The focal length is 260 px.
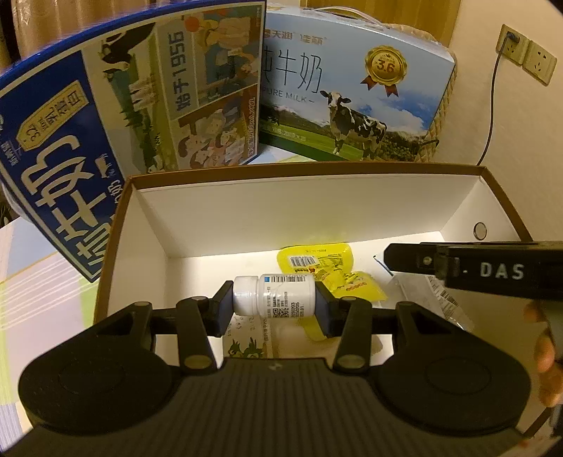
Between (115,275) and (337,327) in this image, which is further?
(115,275)

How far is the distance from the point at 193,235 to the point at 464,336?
22.1 cm

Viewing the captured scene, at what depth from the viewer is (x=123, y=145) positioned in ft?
0.611

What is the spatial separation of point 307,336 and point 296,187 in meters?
0.125

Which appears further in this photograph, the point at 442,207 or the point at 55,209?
the point at 442,207

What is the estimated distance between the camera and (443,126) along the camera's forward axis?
64.0cm

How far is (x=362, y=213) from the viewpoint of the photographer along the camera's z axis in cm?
24.3

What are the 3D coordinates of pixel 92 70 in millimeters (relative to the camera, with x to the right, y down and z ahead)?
(-126, -105, 124)

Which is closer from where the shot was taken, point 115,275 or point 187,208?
point 115,275

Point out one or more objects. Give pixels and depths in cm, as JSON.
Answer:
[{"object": "cow", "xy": [352, 124], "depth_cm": 30.3}, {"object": "small white pill bottle", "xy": [274, 296], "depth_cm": 13.6}, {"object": "brown-rimmed white box", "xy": [303, 211], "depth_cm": 22.7}, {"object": "yellow snack pouch", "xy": [326, 269], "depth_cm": 24.5}]

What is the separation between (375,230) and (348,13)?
0.273 m

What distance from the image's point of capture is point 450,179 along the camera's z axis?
216 mm

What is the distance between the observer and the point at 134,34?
0.131 metres

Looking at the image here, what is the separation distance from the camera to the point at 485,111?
49.3cm

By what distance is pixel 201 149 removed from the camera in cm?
26.9

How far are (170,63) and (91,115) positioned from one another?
0.250 ft

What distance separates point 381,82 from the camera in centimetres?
24.5

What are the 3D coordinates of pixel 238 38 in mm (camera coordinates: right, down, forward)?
(-35, -180, 208)
